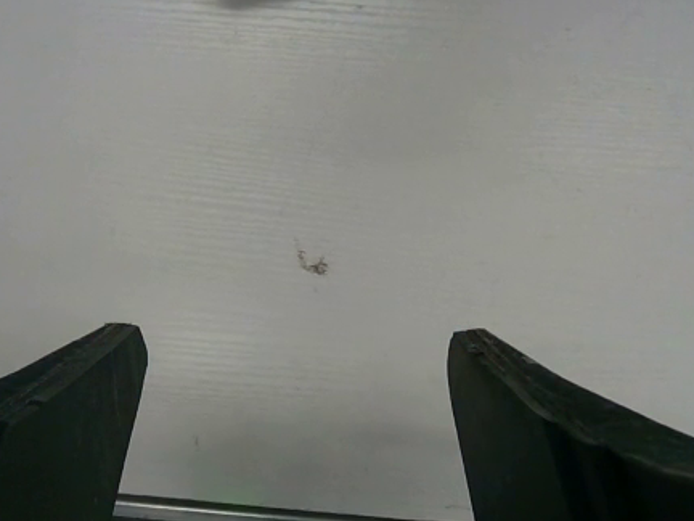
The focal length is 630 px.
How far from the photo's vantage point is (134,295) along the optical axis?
1.060 ft

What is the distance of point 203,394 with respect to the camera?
332 millimetres

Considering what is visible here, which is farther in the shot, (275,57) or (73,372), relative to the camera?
(275,57)

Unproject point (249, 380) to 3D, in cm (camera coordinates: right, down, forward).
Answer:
(-5.2, 6.4, 33.2)

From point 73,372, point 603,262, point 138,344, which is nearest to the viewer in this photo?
point 73,372

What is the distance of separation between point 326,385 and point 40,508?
24.6 centimetres

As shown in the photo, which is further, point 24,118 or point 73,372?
point 24,118

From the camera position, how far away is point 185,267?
32.2cm

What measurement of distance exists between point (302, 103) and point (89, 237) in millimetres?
129

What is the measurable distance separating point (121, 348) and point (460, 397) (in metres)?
0.07

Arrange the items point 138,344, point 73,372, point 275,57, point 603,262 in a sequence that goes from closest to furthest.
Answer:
point 73,372 < point 138,344 < point 275,57 < point 603,262

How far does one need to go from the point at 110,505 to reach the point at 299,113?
0.739 ft

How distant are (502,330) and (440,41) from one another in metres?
0.15

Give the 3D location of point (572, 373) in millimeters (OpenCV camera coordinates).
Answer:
(119, 60, 336)

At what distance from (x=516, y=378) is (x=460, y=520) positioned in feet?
0.89

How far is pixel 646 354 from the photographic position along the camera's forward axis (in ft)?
1.10

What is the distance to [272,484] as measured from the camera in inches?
13.44

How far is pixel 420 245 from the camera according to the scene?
32.3 cm

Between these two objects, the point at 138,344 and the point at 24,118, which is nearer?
the point at 138,344

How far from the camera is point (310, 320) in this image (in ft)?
1.07

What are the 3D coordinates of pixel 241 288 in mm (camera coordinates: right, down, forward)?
(-55, 15, 324)

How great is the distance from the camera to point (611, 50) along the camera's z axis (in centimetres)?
31.1

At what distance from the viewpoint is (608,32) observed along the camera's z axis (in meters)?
0.31
